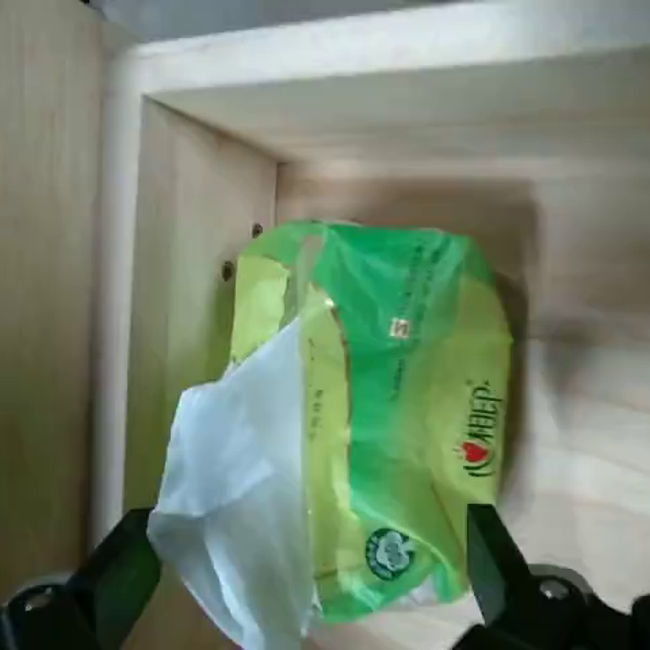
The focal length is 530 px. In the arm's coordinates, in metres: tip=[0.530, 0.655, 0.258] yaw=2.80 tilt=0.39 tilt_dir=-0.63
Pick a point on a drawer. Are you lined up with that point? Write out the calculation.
Drawer: at (595, 138)
Spot straight below the gripper: (316, 510)
Error right in the image ≈ 0.079 m
Error up in the image ≈ 0.115 m
Image right, in the arm's axes = (cos(yaw), sin(yaw)) = (cos(2.80), sin(2.80)) = (-0.942, 0.335)
Image up, in the arm's axes = (-sin(yaw), cos(yaw)) = (-0.335, -0.942)
Move = error right * image right + error up * image up = 0.079 * (-0.942, 0.335) + 0.115 * (-0.335, -0.942) = (-0.113, -0.082) m
Goal = tip + move = (0.530, 0.655) + (-0.113, -0.082) = (0.417, 0.573) m
Length of the move = sqrt((-0.113)^2 + (-0.082)^2) = 0.140 m
Lined up (within 0.02 m)? 0.140 >= 0.02, so no
